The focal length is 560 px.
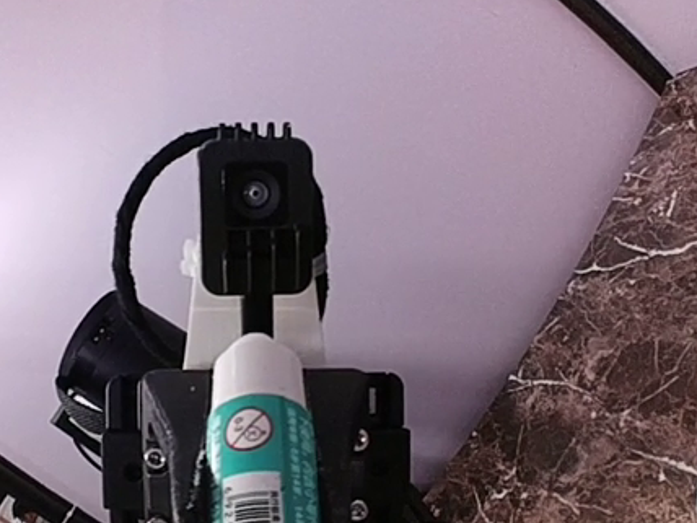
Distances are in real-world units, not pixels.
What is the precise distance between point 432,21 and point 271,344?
2.281ft

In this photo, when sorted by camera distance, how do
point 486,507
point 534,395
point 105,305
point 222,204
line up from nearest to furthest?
point 222,204 → point 105,305 → point 486,507 → point 534,395

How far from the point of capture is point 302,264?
177mm

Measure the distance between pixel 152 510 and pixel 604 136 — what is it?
2.650ft

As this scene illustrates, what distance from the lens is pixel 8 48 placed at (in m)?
0.598

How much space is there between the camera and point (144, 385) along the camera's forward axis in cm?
15.1

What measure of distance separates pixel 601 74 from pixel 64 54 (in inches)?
29.91

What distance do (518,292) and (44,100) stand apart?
26.28 inches

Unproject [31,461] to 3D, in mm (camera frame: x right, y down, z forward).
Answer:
(-410, 260, 612)

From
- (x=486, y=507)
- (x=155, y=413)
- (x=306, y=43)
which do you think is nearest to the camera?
(x=155, y=413)

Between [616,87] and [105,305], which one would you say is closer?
[105,305]

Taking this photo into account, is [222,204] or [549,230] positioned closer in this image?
[222,204]

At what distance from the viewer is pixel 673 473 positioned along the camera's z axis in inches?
14.54

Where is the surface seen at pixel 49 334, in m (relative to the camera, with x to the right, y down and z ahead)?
(-0.368, 0.088, 0.617)

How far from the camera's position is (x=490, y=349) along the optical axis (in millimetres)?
729

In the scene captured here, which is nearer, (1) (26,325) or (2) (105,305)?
(2) (105,305)

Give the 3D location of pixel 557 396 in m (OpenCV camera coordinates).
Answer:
(0.230, 0.141, 0.567)

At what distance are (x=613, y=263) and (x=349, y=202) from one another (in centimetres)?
33.1

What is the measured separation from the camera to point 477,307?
2.373ft

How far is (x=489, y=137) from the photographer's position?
28.60 inches

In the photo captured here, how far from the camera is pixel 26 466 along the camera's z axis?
61.1cm

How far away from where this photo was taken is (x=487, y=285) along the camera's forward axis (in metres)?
0.726

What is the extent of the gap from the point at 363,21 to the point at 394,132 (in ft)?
0.510
